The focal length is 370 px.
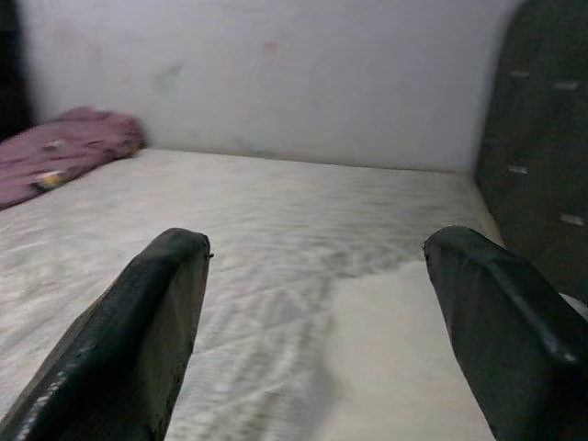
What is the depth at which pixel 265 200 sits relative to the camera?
1.019 meters

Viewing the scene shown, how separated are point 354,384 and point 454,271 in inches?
11.77

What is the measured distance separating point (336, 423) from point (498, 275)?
30.0 cm

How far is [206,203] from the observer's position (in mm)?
1010

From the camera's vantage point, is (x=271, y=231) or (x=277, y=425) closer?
(x=277, y=425)

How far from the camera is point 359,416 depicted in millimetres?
313

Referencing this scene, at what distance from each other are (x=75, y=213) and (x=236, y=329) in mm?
632

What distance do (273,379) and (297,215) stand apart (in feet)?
1.609

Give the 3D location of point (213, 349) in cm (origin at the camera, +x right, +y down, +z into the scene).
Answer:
(-11.9, 19.8, 55.2)

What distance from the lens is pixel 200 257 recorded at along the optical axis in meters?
0.093

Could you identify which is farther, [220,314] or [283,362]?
[220,314]

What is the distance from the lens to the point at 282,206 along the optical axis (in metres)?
0.987

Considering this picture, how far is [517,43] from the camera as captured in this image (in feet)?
2.868

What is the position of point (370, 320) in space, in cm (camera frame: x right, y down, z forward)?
(8.7, 11.9, 42.5)

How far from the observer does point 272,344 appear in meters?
0.561

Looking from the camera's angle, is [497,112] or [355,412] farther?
[497,112]

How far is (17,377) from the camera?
50.9cm
